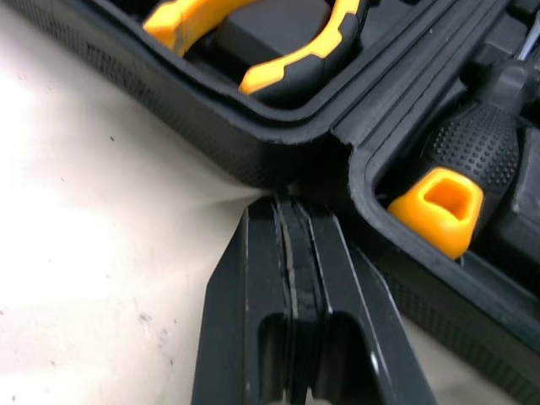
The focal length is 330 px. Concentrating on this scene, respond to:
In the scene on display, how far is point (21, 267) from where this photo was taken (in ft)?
0.27

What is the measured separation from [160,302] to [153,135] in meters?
0.05

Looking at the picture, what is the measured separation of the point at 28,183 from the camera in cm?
9.2

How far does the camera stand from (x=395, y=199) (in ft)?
0.27

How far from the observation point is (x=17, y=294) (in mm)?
79

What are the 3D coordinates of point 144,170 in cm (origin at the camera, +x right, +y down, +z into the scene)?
(-3.8, -0.9, 9.9)

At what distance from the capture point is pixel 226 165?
0.322 feet

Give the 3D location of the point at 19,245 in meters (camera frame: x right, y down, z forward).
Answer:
(-0.065, 0.011, 0.084)

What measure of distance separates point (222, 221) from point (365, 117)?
4.8 cm

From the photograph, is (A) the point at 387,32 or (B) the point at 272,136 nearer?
(B) the point at 272,136

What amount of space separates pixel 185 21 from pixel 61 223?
68 mm

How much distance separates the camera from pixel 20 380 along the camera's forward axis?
71mm

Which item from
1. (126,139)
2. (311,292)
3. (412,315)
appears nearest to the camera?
(311,292)

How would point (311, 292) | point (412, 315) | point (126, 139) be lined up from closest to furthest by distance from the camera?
point (311, 292)
point (412, 315)
point (126, 139)

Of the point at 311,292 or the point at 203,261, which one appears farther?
the point at 203,261

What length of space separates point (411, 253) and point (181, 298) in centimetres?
5.6

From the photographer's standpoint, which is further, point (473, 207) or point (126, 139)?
point (126, 139)

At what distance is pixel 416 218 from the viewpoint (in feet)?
0.24

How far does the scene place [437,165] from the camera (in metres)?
0.08

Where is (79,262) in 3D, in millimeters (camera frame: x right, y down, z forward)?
(-50, 16, 85)

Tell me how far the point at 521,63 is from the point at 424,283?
0.307ft

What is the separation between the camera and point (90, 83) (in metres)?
0.11
